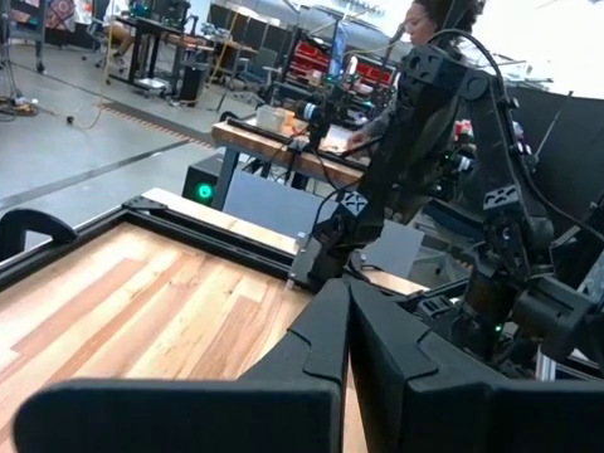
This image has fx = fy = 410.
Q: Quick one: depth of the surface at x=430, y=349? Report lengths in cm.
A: 6.7 centimetres
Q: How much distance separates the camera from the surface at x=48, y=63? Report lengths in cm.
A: 529.8 centimetres
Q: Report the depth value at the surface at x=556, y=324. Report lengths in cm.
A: 41.3 centimetres
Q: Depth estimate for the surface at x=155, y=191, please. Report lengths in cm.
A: 84.6 centimetres
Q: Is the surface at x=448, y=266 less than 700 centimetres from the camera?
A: Yes
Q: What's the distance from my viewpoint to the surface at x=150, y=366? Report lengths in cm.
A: 44.8 centimetres
